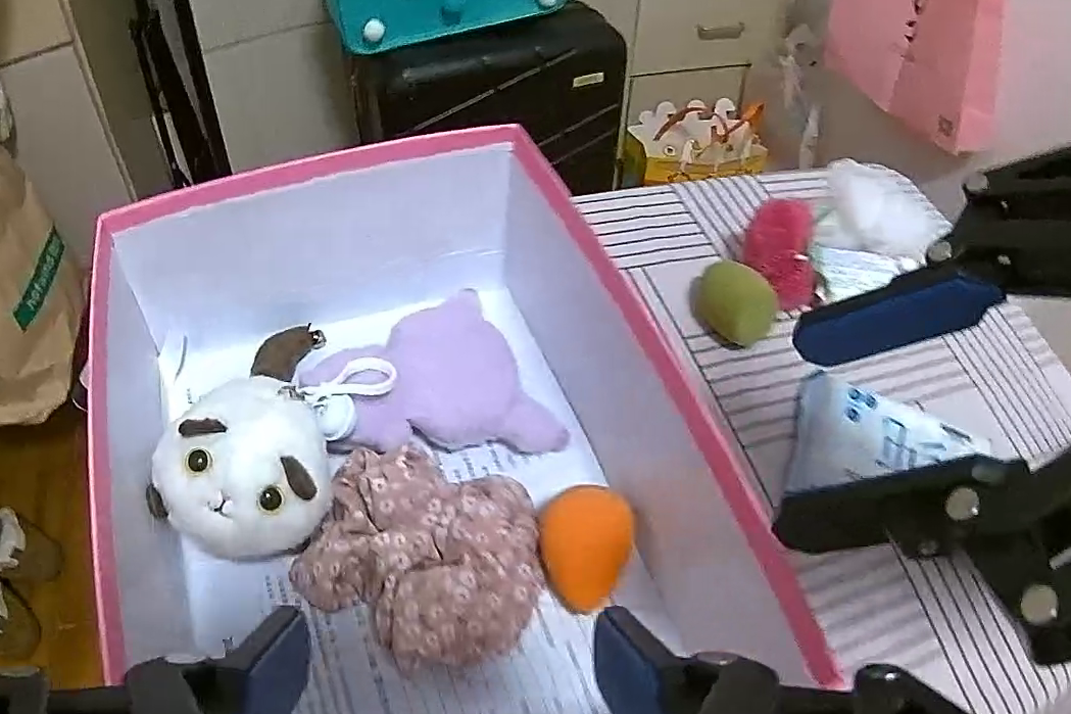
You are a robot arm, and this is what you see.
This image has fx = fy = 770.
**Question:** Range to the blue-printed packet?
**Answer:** 34.3 cm

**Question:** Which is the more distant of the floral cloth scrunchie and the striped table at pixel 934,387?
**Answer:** the striped table

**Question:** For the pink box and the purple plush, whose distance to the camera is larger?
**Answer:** the purple plush

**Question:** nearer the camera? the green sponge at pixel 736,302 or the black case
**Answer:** the green sponge

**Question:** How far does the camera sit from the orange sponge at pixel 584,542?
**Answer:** 30.3 cm

